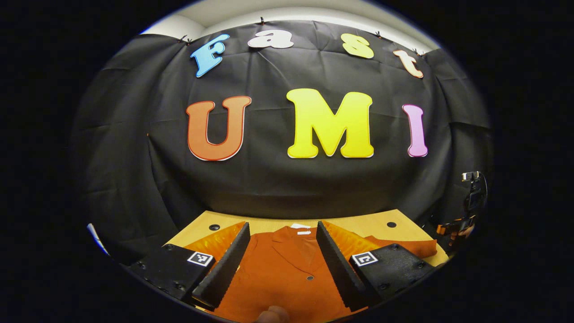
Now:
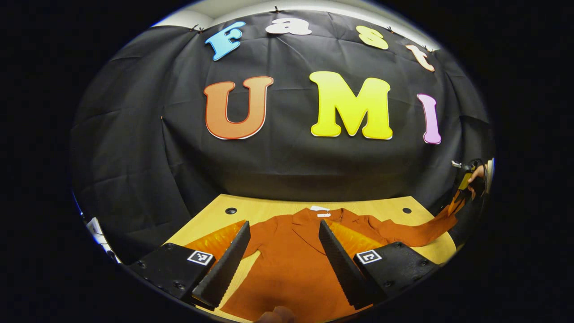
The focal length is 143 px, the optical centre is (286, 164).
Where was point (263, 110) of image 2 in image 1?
[241, 132]
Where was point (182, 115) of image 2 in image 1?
[167, 134]
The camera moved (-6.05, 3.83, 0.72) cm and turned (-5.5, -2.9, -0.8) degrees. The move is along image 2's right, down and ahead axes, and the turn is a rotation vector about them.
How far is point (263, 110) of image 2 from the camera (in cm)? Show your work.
Same point in image 1: (241, 132)
Lens distortion: too large to triangulate
Estimated depth ≈ 51.2 cm
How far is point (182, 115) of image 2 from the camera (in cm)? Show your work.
Same point in image 1: (167, 134)
Lens distortion: too large to triangulate
Estimated depth ≈ 51.5 cm
